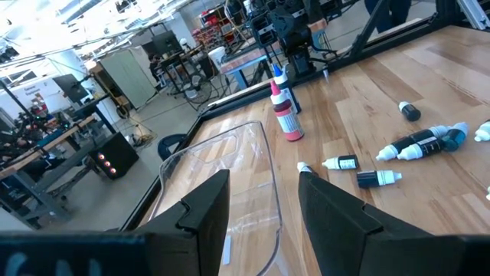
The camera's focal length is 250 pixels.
Which horizontal direction, as seen in the wrist camera image, should the blue-tipped bottle located at (x=281, y=80) be moved so it's aligned with the gripper?
Left.
gripper goes 62cm forward, fingertips short of the blue-tipped bottle located at (x=281, y=80)? (yes/no)
No.
Hey, the gripper's getting a bit close to the pink bottle located at (x=286, y=116) — which way should it scoot sideways to line up?
Right.
